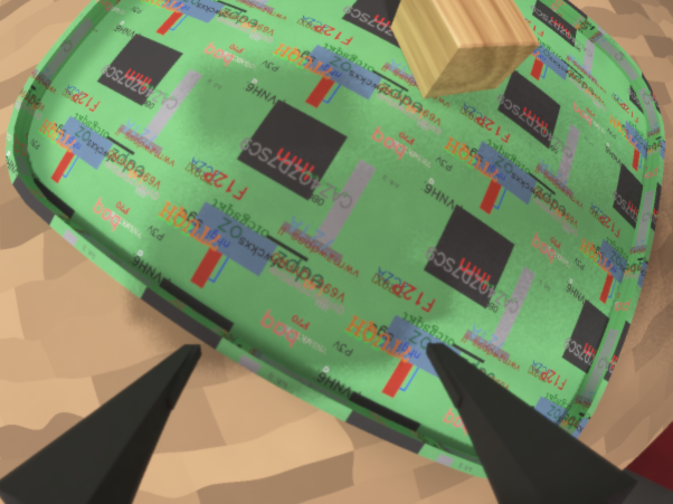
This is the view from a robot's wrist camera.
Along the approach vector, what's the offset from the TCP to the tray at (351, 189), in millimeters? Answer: around 33 millimetres
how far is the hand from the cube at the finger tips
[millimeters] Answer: around 115 millimetres
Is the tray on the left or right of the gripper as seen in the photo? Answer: right
